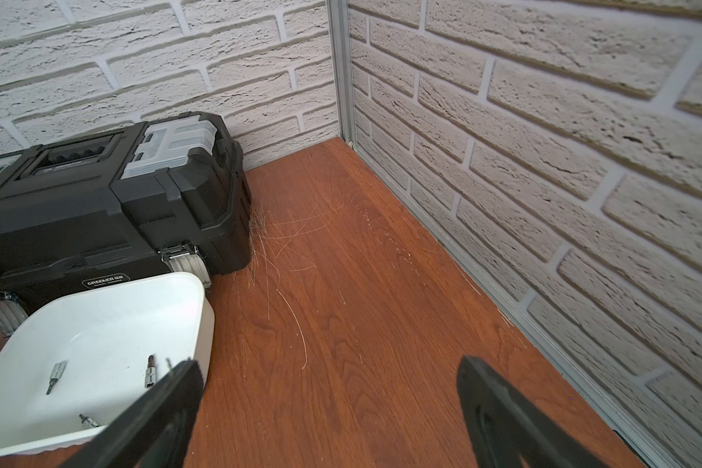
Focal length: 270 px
(1) Swinging the camera right or left would put the white storage box at (x=102, y=328) closer to the centre of view. Which is it?
Solution: left
(2) If a curtain were drawn across the photo starting from the left edge, would the black toolbox at (x=91, y=211) be hidden before the centre is?
Solution: yes
(3) Suppose a toy car drives from the black toolbox at (x=91, y=211) straight to the photo's left side. Does it have to cross the middle of the photo?
Solution: no
